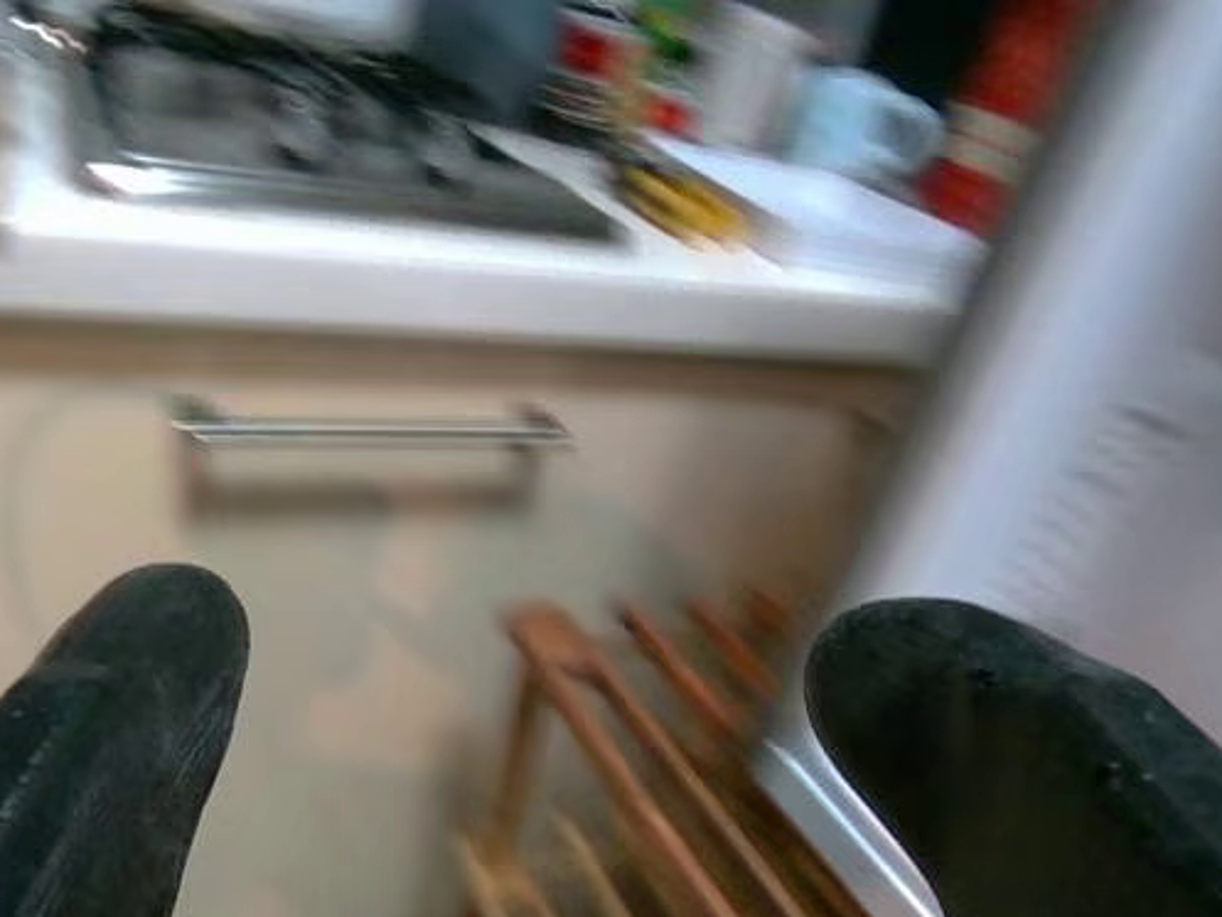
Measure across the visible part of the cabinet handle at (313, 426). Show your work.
Physical span ≈ 19.4 cm
Edge pixels: (173, 425), (564, 428)
Span in pixels = √((564 - 173)² + (428 - 425)²) = 391 px
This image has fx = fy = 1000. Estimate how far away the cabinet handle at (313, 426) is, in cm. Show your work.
Depth = focal length × physical span / span in pixels = 1000 × 19.4 / 391 = 49.6 cm
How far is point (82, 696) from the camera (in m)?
0.07
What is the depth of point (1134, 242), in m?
0.30
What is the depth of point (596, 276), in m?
0.48
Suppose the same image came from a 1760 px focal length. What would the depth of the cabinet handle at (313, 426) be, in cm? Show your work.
Depth = focal length × physical span / span in pixels = 1760 × 19.4 / 391 = 87.3 cm
